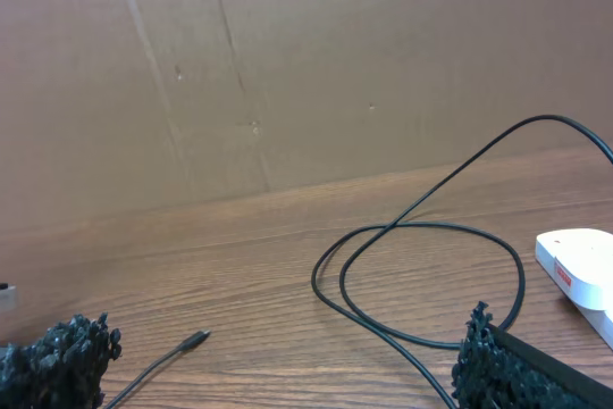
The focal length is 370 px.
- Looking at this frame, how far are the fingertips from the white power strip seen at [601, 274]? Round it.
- around 0.28 m
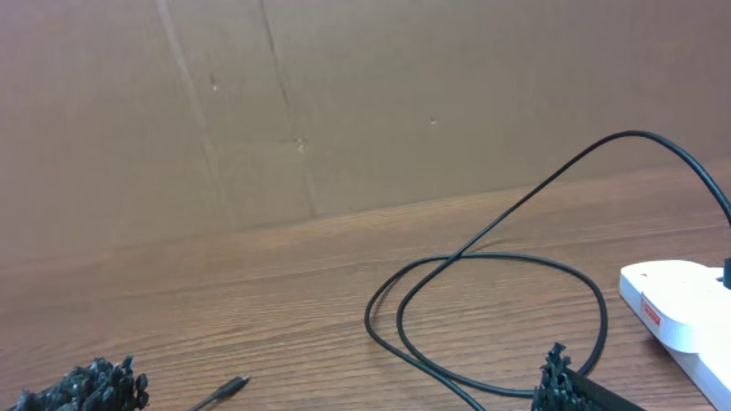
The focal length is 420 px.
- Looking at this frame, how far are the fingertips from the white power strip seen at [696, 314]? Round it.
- around 0.27 m
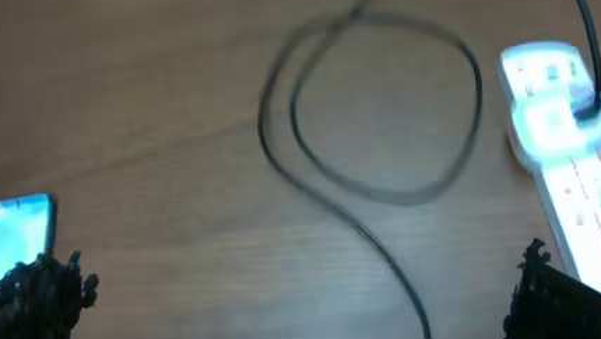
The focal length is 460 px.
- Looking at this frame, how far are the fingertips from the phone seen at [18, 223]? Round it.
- around 0.45 m
